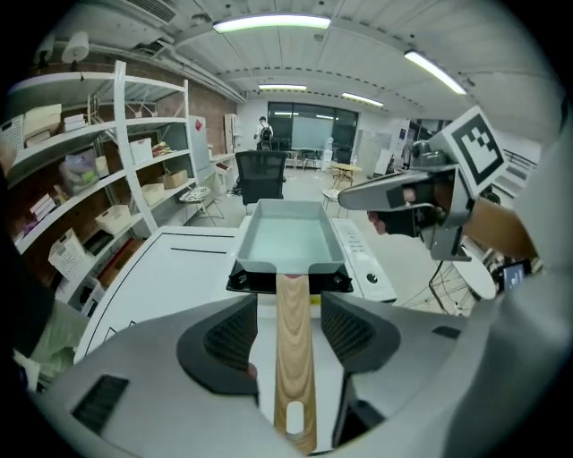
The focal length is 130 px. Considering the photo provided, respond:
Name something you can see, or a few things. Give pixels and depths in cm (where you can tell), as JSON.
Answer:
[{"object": "pan", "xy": [289, 237], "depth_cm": 28.2}, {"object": "handle", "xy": [293, 350]}]

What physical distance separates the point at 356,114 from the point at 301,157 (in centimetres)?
292.0

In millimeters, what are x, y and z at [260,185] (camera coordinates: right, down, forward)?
(-315, -496, 1485)

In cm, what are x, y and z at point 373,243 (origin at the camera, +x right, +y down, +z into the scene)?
(120.9, 21.1, 173.3)

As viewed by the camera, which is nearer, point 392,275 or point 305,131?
point 392,275

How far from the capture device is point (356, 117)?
13.427 ft

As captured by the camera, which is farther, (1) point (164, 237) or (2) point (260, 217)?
(1) point (164, 237)

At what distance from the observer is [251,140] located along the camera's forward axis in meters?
4.483

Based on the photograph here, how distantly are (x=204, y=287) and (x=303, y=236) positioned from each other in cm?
26.8

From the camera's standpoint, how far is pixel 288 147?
4828 millimetres

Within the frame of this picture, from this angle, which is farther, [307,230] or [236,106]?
[236,106]

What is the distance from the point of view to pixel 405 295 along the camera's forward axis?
107.0cm

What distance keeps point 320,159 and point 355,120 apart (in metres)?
2.194

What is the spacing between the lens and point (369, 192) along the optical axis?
139 millimetres

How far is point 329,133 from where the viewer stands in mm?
4522

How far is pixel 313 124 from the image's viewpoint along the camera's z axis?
4.359 m

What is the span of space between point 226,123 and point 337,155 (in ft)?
12.362

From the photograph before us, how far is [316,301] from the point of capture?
20.3cm
